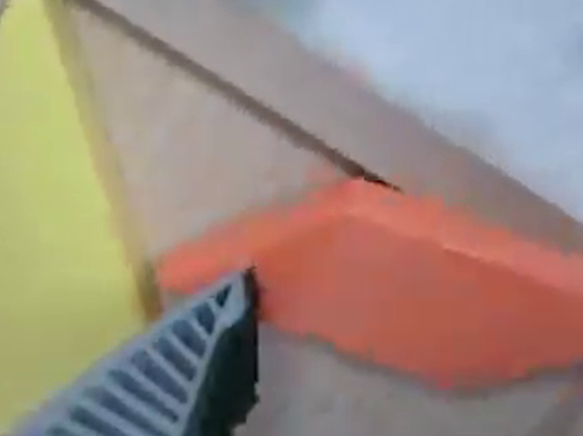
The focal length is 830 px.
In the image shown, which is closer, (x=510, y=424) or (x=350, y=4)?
(x=350, y=4)

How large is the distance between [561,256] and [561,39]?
1.17 inches

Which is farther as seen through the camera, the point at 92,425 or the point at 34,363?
the point at 34,363

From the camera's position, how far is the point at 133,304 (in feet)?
0.403

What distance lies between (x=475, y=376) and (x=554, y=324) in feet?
0.047

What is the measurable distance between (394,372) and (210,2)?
6.1cm

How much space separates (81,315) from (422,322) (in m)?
0.049

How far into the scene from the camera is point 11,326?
0.125 metres

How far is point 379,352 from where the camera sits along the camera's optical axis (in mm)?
125

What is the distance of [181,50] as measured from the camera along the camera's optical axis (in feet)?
0.363

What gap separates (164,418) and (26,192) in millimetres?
38

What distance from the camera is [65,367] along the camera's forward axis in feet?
0.418

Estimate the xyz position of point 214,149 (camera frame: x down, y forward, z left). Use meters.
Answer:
(-0.010, 0.118, 0.011)

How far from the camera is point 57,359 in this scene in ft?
0.417

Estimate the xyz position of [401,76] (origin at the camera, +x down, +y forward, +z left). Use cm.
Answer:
(-2.0, 11.5, -1.5)

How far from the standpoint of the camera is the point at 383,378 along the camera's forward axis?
0.425ft

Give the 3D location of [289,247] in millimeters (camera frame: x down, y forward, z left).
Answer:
(4, 119, 0)

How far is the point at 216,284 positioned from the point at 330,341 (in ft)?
0.063

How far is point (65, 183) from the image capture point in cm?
11.6

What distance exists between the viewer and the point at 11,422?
0.132 metres
